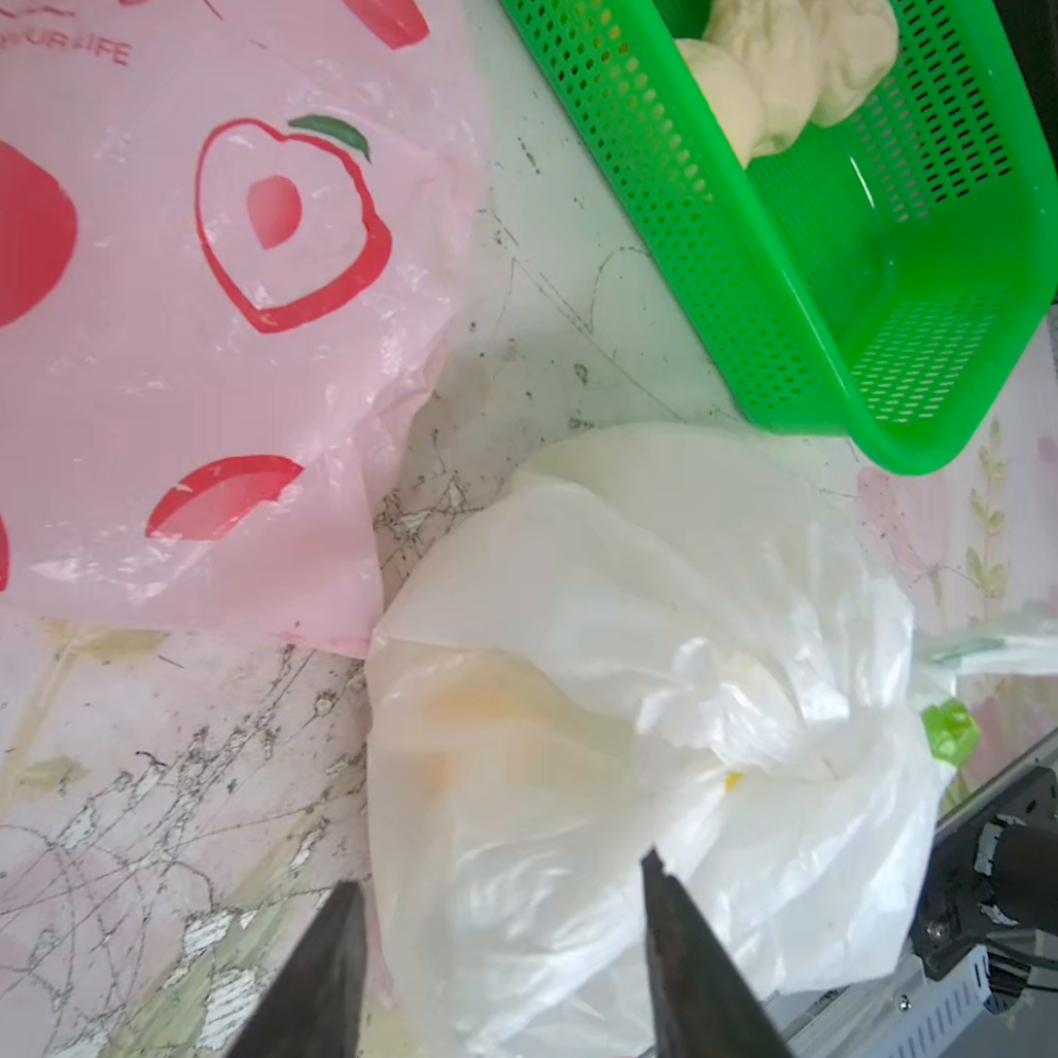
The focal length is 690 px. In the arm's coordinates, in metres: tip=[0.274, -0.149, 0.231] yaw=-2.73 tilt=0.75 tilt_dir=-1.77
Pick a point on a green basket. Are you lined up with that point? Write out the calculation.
Green basket: pixel (710, 247)
Spot straight below the gripper: (256, 719)
Offset right in the image ≈ 0.198 m
Offset up in the image ≈ 0.211 m
Image right, in the arm's axes = (cos(yaw), sin(yaw)) = (cos(-2.73), sin(-2.73)) = (-0.916, -0.400)
Image up, in the arm's axes = (-sin(yaw), cos(yaw)) = (0.400, -0.916)
Move = offset right · image right + offset up · image up = 0.198 · (-0.916, -0.400) + 0.211 · (0.400, -0.916) = (-0.097, -0.272) m
New position = tip + move = (0.274, -0.149) + (-0.097, -0.272) = (0.177, -0.421) m
Distance to move = √((-0.097)² + (-0.272)²) = 0.289 m
Lined up (within 0.02 m)? 0.289 ≥ 0.02, so no
